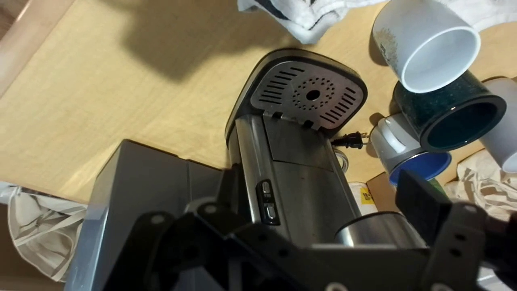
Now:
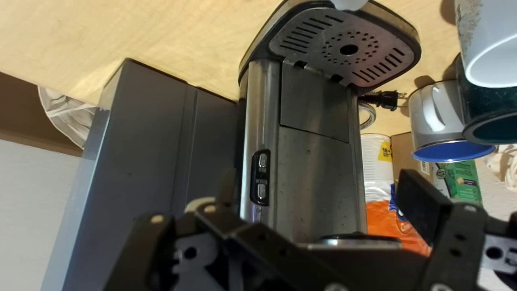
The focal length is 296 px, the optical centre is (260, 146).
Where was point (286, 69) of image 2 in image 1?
[267, 120]
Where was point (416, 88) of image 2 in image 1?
[372, 126]
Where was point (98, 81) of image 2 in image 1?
[92, 171]
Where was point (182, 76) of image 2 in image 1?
[174, 150]
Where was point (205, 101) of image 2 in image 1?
[196, 173]
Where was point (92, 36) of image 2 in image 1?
[95, 121]
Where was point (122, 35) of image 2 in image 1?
[123, 116]
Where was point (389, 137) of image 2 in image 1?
[365, 183]
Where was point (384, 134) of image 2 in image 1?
[360, 181]
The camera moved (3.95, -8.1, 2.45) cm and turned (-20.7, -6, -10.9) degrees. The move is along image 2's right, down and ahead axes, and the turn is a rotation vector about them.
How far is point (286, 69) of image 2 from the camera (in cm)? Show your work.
Same point in image 1: (267, 120)
Lens distortion: small
With the camera's turn undone = (267, 120) rotated by (20.7, 6, 10.9) degrees = (317, 9)
Shift in y = 9 − 69 = -60 px
Pixels from centre = 9 − 146 = -137 px
Depth = (focal length × move down − pixels from centre × move ahead) / shift = (296 × (-8.1) − (-137) × 2.45) / (-60) = (-2397.6 − (-335.65)) / (-60) = -2061.95 / (-60) = 34.4 cm
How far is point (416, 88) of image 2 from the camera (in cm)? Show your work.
Same point in image 1: (372, 126)
Lens distortion: small
With the camera's turn undone = (372, 126) rotated by (20.7, 6, 10.9) degrees = (434, 36)
Shift in y = 36 − 88 = -52 px
Pixels from centre = 36 − 146 = -110 px
Depth = (focal length × move down − pixels from centre × move ahead) / shift = (296 × (-8.1) − (-110) × 2.45) / (-52) = (-2397.6 − (-269.5)) / (-52) = -2128.1 / (-52) = 40.9 cm
